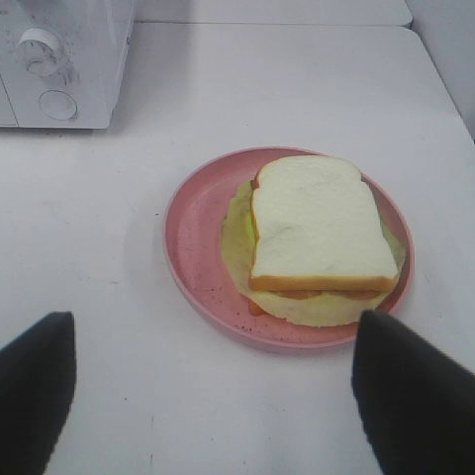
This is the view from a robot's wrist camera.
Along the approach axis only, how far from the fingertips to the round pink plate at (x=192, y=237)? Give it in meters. about 0.306m
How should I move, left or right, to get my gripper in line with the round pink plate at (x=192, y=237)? left
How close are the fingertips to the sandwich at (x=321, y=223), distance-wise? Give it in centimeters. about 28.5cm
